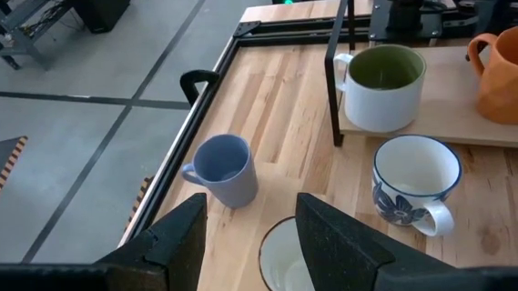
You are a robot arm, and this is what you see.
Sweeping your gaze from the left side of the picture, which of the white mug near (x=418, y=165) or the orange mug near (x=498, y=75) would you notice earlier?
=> the white mug
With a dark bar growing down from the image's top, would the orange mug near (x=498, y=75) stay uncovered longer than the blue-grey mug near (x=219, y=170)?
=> no
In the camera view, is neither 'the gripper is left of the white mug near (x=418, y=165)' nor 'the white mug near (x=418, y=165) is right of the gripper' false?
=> yes
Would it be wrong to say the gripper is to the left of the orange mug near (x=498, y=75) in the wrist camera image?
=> no
